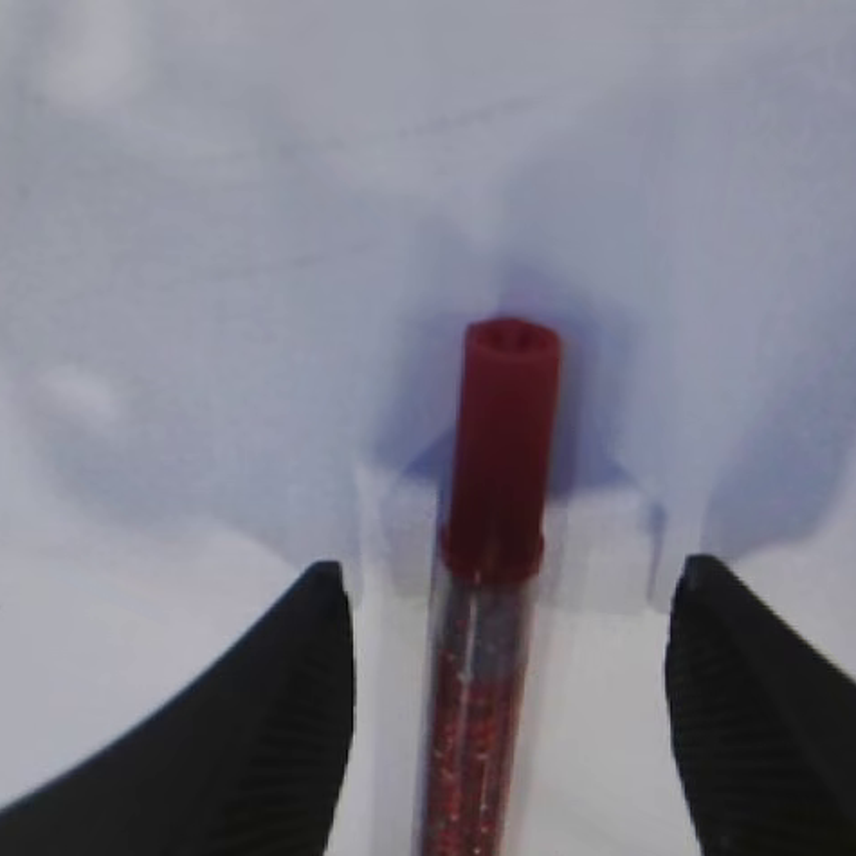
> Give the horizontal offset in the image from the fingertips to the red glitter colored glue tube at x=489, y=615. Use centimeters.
0.2 to the left
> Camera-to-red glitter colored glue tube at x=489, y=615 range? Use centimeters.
11.6
